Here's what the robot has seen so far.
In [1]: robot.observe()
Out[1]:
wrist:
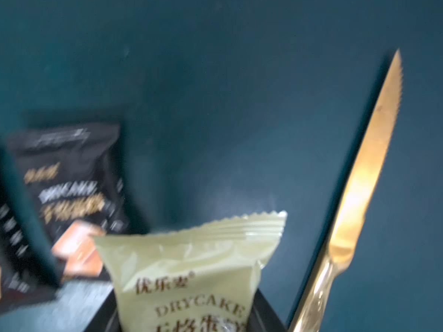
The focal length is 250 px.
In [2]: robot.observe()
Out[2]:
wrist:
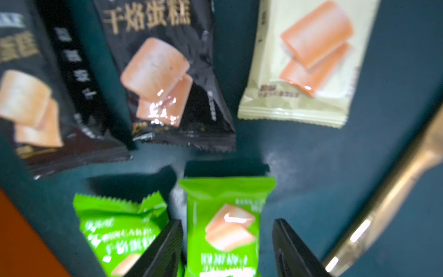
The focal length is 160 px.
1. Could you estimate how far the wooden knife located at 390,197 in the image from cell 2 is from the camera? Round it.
about 0.10 meters
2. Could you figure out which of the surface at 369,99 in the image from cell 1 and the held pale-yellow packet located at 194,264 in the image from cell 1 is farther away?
the surface at 369,99 in the image from cell 1
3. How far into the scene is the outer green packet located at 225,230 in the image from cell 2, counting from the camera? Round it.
about 0.09 meters
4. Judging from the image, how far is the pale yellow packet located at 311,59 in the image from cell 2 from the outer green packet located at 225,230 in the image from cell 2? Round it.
about 0.09 meters
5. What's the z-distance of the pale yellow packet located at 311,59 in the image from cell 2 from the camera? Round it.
about 0.07 meters
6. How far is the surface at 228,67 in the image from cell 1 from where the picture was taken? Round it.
about 0.13 meters
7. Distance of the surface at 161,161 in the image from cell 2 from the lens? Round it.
about 0.10 meters
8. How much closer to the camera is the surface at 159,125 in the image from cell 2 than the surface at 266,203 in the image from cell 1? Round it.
0.09 meters
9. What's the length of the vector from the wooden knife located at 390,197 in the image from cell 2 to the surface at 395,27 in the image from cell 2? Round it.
about 0.09 meters
